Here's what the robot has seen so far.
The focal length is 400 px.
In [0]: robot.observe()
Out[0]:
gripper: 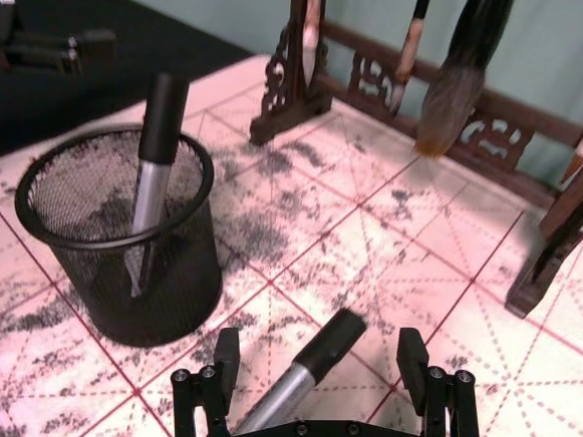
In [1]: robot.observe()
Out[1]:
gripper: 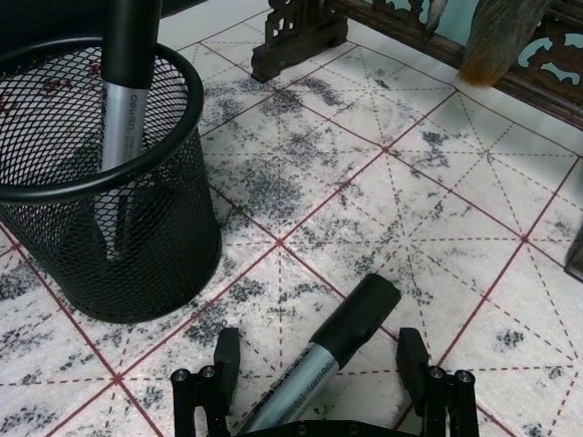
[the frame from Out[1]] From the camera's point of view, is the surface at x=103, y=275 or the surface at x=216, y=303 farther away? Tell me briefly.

The surface at x=216, y=303, it's more distant.

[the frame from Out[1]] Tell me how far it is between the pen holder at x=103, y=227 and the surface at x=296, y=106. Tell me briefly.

My estimate is 7.4 in.

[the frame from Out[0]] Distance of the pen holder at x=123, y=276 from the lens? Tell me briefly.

It's 7.4 in away.

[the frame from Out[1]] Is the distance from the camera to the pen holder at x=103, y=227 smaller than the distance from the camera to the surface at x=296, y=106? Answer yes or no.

Yes

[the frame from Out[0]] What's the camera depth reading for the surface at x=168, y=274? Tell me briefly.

Around 7.8 in.

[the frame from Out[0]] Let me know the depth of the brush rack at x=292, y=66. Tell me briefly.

13.5 in from the camera.

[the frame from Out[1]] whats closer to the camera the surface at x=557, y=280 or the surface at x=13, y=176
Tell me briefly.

The surface at x=13, y=176, it seems.

